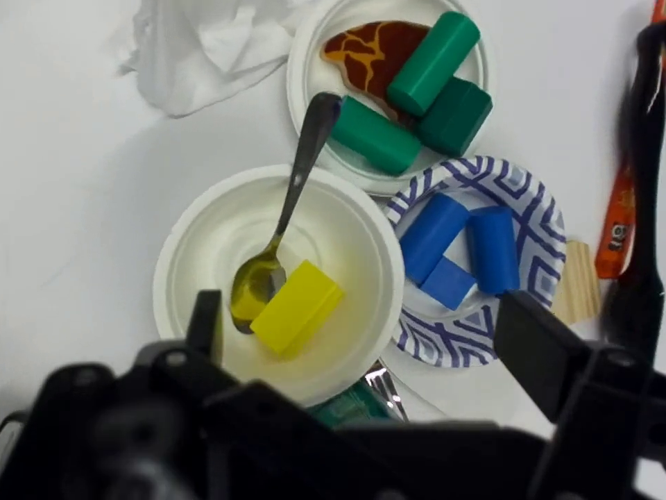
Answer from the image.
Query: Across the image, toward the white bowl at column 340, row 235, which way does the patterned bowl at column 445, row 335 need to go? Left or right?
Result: left
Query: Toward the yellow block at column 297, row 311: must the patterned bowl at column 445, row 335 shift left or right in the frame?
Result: left
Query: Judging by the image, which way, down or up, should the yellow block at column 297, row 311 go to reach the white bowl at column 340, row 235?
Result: up
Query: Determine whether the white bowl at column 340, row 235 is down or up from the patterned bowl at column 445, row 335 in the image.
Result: up
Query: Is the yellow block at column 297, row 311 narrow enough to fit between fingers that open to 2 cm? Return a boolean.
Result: false
